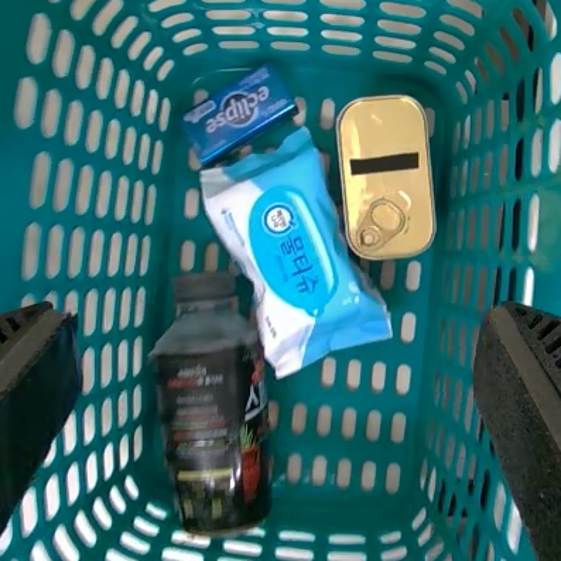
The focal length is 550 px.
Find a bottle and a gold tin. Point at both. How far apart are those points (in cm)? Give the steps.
Bottle: pixel (212, 427), depth: about 33.2 cm
Gold tin: pixel (386, 177), depth: about 34.4 cm
Difference across the image: about 18.6 cm
Depth difference = 34.4 - 33.2 = 1.2 cm
Straight-line distance = sqrt(difference across the image^2 + depth difference^2) = sqrt(18.6^2 + 1.2^2) = 18.6 cm
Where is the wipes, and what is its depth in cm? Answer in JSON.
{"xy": [294, 255], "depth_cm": 33.7}
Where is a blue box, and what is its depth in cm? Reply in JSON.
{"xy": [240, 112], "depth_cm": 37.1}
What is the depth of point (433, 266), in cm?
38.4
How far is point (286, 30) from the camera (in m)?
0.343
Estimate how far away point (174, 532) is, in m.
0.355
